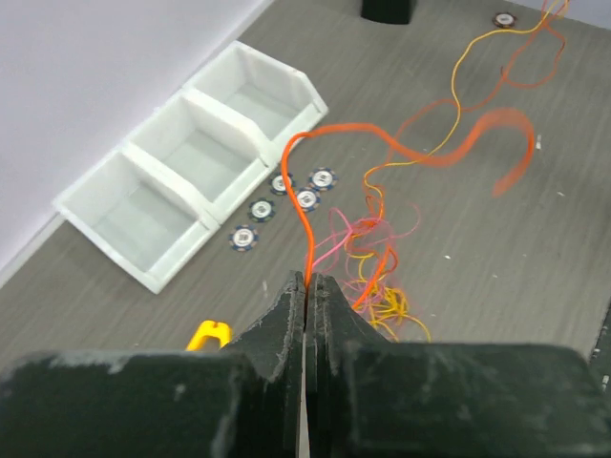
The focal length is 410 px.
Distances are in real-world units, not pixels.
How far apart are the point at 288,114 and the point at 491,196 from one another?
33.3 centimetres

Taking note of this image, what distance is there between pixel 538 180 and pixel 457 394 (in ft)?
2.051

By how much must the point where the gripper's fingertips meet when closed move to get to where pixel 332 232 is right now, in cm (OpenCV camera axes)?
(3.6, -1.4, 41.8)

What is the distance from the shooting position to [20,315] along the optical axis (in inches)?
22.34

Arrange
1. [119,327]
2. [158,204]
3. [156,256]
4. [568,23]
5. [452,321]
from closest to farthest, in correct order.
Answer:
[452,321] < [119,327] < [156,256] < [158,204] < [568,23]

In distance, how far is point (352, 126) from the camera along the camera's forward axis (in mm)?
647

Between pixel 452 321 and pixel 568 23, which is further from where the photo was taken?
pixel 568 23

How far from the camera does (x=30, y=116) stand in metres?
0.558

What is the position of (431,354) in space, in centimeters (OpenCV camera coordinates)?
(1.0, 1.0, 3.4)

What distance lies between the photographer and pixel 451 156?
1.968 feet

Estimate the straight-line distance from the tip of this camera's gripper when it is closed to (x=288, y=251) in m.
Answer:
0.414

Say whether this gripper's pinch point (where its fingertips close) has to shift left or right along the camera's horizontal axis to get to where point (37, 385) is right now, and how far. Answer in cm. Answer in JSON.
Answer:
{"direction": "left", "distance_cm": 2.3}

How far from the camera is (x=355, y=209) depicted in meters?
0.580

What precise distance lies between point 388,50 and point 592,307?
0.510m

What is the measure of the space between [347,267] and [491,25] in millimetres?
522

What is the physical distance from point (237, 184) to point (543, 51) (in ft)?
1.824

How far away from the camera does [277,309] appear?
4.10 inches

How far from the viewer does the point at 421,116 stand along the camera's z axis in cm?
63.9

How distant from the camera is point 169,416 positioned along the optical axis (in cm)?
3.1

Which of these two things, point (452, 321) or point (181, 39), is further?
point (181, 39)

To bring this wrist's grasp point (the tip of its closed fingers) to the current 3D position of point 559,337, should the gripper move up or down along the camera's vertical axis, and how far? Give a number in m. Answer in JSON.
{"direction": "down", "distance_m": 0.108}

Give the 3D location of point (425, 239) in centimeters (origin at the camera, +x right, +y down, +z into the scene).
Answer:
(16.1, 1.3, 54.6)

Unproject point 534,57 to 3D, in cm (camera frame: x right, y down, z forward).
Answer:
(38.1, -28.5, 66.8)

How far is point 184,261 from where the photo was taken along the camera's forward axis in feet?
1.791

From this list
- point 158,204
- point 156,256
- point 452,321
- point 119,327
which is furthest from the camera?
point 158,204

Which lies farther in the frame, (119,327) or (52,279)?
(52,279)

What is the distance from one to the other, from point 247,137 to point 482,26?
478 mm
